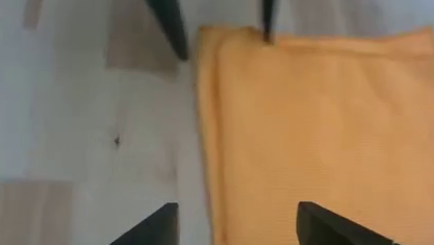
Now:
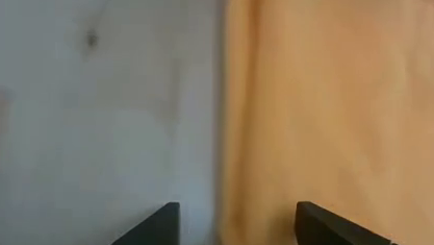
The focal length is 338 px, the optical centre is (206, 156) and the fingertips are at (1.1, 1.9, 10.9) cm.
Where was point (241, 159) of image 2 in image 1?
[221, 188]
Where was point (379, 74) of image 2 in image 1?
[316, 119]
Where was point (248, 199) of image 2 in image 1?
[229, 217]
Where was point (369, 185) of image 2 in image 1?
[321, 199]
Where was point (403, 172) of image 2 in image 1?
[347, 184]
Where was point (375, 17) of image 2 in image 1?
[305, 79]
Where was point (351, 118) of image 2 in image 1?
[298, 153]
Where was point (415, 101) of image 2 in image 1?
[351, 132]
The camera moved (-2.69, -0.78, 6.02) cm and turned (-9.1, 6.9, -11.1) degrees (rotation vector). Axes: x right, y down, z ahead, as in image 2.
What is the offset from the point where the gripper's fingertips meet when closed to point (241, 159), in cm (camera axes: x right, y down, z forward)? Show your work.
Same point in image 1: (221, 188)
Lens distortion: small
With the camera's turn undone = (221, 188) rotated by (9.1, -6.9, 11.1) degrees = (179, 133)
Parallax in x = 179 - 241 = -62 px
Pixels from centre = 179 - 206 = -27 px
Depth = (focal length * move right - pixels from centre * move ahead) / parallax = (338 * (-2.69) - (-27) * 6.02) / (-62) = (-909.22 - (-162.54)) / (-62) = -746.68 / (-62) = 12.0 cm
Right of the camera = (x - centre x) * depth / focal length = (241 - 206) * 12.0 / 338 = 1.2 cm
Down from the camera = (y - centre y) * depth / focal length = (159 - 156) * 12.0 / 338 = 0.1 cm
From the fingertips = (right, down, depth) - fingertips = (1.2, 0.1, 12.0) - (1.1, 1.9, 10.9) = (0.1, -1.8, 1.1) cm
Between the fingers? no
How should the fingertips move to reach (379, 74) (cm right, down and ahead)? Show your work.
Same point in image 1: (316, 119)
Lens distortion: small
With the camera's turn undone = (316, 119) rotated by (9.1, -6.9, 11.1) degrees = (285, 84)
Parallax in x = 285 - 379 = -94 px
Pixels from centre = 285 - 206 = 79 px
Depth = (focal length * move right - pixels from centre * move ahead) / parallax = (338 * (-2.69) - 79 * 6.02) / (-94) = (-909.22 - 475.58) / (-94) = -1384.8 / (-94) = 14.7 cm
Right of the camera = (x - centre x) * depth / focal length = (379 - 206) * 14.7 / 338 = 7.5 cm
Down from the camera = (y - centre y) * depth / focal length = (74 - 156) * 14.7 / 338 = -3.6 cm
From the fingertips = (right, down, depth) - fingertips = (7.5, -3.6, 14.7) - (1.1, 1.9, 10.9) = (6.4, -5.5, 3.8) cm
Between the fingers? no
